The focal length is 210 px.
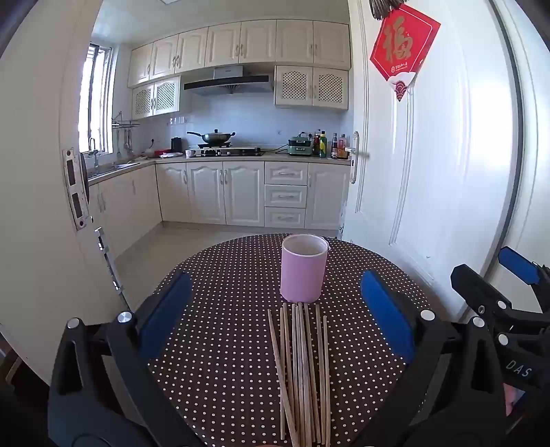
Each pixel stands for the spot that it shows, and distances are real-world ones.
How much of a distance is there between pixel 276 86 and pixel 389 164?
5.557ft

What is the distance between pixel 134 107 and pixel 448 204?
3017 millimetres

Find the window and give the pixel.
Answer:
(95,99)

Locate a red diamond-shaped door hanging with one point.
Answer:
(405,45)

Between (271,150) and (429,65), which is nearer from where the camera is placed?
(429,65)

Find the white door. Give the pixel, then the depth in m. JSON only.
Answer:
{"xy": [447, 155], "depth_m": 0.383}

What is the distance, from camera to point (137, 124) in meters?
2.119

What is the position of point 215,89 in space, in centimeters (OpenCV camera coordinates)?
(-65.4, -130.4, 191.3)

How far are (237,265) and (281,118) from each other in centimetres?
212.3

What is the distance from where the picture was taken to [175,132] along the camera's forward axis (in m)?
2.329

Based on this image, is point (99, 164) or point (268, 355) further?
point (99, 164)

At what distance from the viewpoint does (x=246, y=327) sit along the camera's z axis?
1.007ft

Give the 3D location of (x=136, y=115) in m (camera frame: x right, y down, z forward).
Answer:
(-1.753, -1.225, 2.018)

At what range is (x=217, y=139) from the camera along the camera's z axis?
2.067 metres

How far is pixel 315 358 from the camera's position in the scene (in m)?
0.249

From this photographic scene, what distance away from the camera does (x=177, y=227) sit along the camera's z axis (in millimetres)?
2199

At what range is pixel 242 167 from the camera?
6.337 feet

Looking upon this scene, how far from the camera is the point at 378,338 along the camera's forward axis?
0.269 metres

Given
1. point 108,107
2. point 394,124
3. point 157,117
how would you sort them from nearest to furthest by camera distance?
1. point 394,124
2. point 108,107
3. point 157,117

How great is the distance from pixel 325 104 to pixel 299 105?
0.858 ft
